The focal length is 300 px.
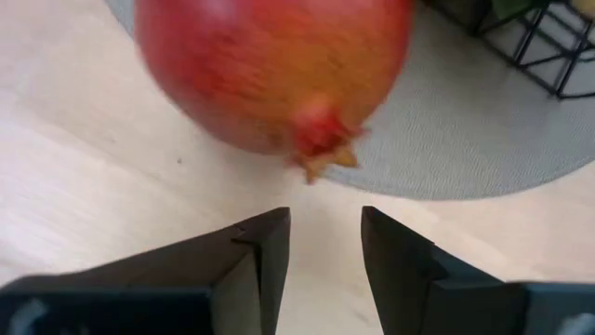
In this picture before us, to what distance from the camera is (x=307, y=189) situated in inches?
5.28

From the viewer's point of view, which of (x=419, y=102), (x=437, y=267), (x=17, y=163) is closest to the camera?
(x=437, y=267)

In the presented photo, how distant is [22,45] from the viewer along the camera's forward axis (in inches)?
4.74

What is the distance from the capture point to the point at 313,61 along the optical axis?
2.81 inches

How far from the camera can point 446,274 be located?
6.0 cm

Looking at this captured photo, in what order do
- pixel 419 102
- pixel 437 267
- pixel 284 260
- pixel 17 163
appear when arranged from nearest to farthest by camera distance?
pixel 437 267
pixel 284 260
pixel 17 163
pixel 419 102

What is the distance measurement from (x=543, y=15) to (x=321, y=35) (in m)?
0.166

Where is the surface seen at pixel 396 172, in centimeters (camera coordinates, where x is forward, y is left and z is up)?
(14.2, -4.7, -0.2)

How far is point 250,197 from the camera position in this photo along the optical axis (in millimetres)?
130

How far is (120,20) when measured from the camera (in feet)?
0.418

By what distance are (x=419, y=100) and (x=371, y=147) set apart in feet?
0.116

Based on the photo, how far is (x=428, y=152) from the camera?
0.146m

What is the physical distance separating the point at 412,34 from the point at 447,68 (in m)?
0.025

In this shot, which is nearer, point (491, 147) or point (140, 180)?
point (140, 180)

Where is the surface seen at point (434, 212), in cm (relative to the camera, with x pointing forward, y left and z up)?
(14.3, -6.6, -2.2)

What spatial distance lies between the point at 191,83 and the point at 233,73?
12 mm

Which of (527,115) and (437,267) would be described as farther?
(527,115)

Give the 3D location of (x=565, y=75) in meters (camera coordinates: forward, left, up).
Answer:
(0.162, -0.146, 0.050)

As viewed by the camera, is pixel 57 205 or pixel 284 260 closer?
pixel 284 260

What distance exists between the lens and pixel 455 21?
155 millimetres

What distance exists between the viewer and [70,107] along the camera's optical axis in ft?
0.398

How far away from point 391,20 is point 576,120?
0.500ft
